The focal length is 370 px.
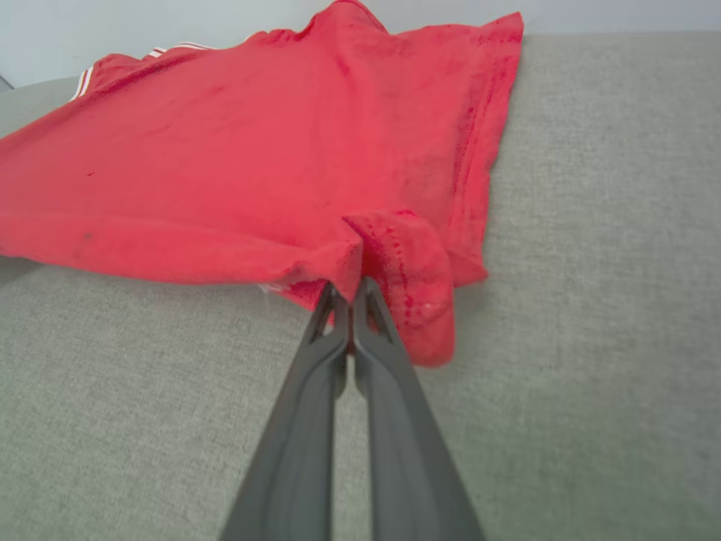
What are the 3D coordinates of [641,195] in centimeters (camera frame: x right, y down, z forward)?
(12.8, -3.4, 17.0)

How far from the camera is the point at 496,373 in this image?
141mm

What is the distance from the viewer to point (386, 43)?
10.89 inches

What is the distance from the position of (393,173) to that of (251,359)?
111 mm

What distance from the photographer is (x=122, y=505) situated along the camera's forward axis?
0.477ft

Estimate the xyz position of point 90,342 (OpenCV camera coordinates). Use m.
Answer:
(-0.142, 0.038, 0.185)

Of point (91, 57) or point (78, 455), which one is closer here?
point (78, 455)

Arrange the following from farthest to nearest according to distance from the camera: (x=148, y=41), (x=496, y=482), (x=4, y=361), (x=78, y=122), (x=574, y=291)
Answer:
(x=148, y=41)
(x=78, y=122)
(x=4, y=361)
(x=574, y=291)
(x=496, y=482)

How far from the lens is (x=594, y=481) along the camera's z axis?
12.0 centimetres

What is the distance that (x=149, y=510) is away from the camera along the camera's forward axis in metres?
0.14

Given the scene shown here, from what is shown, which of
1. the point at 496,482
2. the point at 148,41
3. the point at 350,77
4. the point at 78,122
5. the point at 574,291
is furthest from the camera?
the point at 148,41

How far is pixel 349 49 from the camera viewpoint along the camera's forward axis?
0.884 feet

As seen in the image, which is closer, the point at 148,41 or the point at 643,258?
the point at 643,258

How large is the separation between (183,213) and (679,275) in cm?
23.6

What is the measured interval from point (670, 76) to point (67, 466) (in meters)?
0.38

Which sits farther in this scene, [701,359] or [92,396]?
[92,396]

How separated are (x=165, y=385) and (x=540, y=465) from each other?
156 mm

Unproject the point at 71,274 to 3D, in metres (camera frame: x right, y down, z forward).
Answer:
(-0.175, 0.003, 0.213)

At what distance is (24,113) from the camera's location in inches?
15.22

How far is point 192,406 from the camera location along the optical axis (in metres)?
0.16

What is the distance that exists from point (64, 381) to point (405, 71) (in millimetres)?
275

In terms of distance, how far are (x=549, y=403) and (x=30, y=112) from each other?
55.1 centimetres

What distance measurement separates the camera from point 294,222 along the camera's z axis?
0.18m
